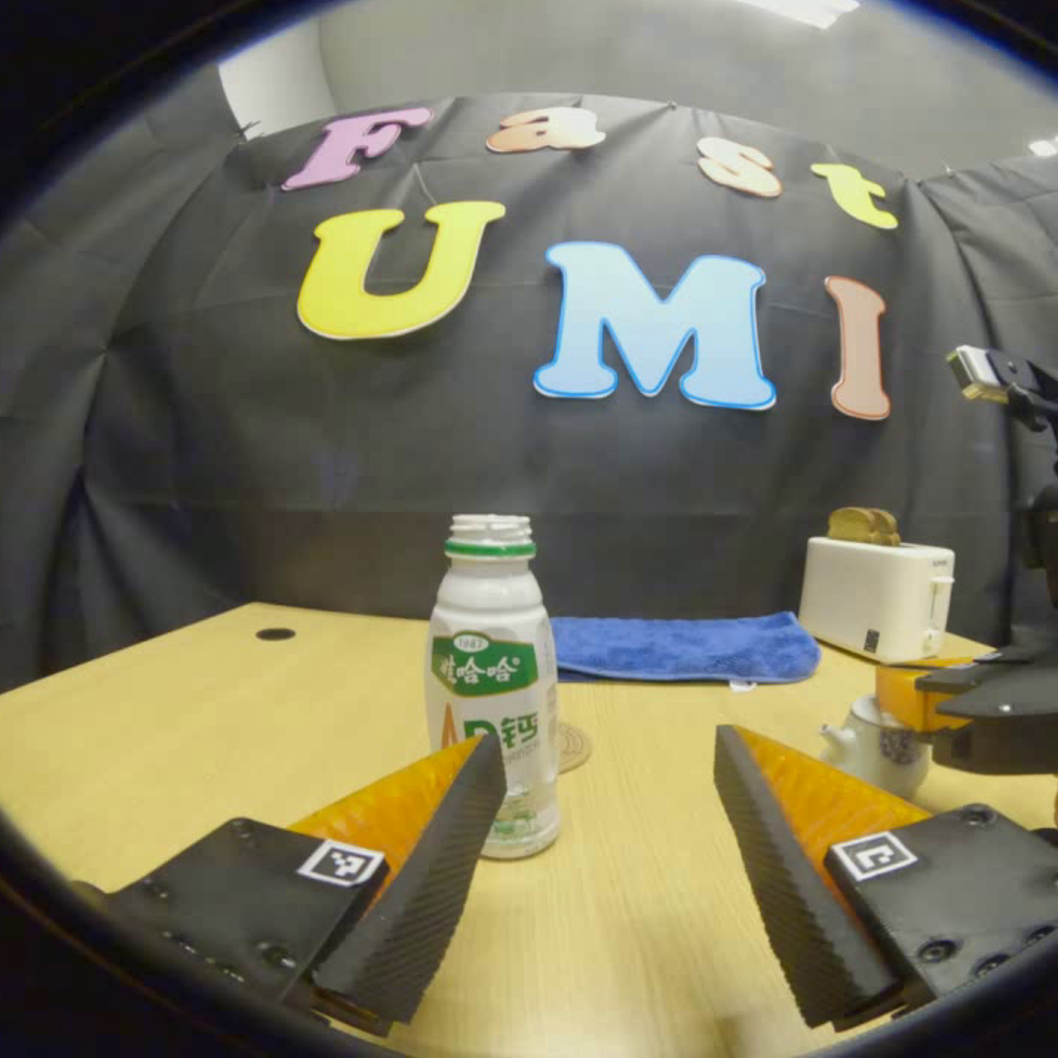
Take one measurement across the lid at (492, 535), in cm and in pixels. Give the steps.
Actual span: about 3.4 cm
Endpoints: (452, 534), (530, 536)
Span in pixels = sqrt((530 - 452)^2 + (536 - 534)^2) = 78 px
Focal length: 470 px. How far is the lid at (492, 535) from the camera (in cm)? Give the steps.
Depth = focal length * actual span / span in pixels = 470 * 3.4 / 78 = 20.5 cm
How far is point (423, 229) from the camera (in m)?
0.619
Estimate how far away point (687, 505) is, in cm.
66.5
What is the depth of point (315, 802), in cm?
22.4
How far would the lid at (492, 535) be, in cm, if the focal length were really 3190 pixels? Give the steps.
Depth = focal length * actual span / span in pixels = 3190 * 3.4 / 78 = 139.1 cm
